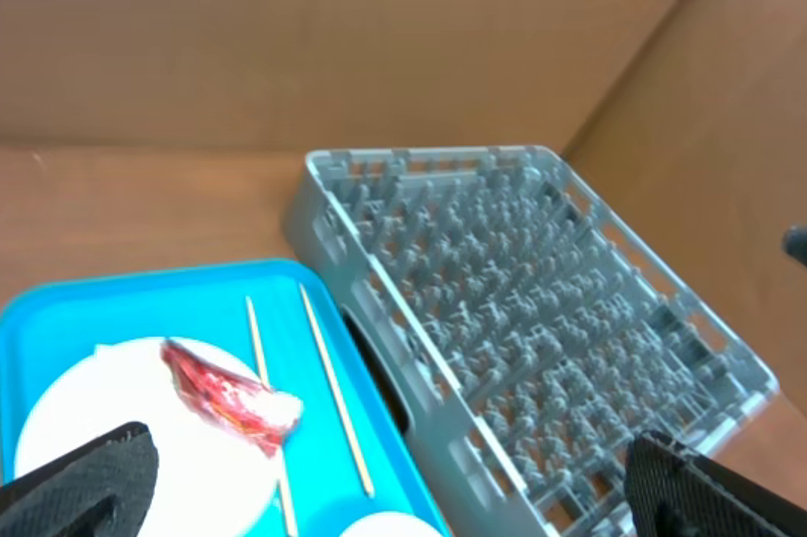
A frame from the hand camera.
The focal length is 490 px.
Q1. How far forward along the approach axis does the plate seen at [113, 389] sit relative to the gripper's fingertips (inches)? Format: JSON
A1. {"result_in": 9.2}

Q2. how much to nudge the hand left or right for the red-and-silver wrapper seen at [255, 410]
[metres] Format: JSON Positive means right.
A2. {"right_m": -0.115}

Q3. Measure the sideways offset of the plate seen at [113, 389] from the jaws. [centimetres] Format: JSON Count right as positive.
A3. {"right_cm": -21.9}

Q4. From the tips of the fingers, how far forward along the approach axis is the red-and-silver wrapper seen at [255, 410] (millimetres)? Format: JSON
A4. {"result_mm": 250}

